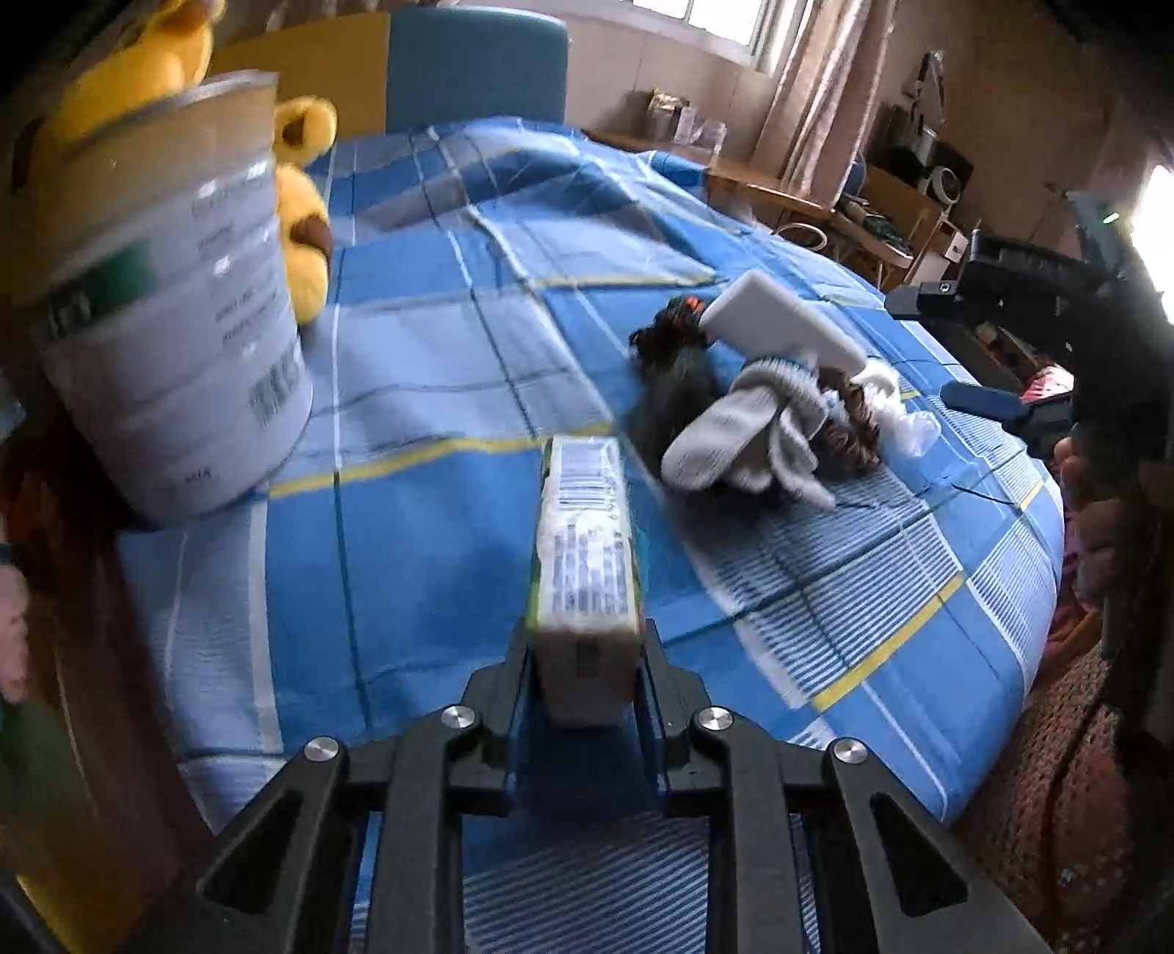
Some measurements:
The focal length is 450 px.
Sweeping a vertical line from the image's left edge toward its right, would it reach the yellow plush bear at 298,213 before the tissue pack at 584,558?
yes
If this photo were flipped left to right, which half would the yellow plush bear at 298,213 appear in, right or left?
right
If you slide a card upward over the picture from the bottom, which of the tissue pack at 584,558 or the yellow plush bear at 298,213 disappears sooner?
the tissue pack
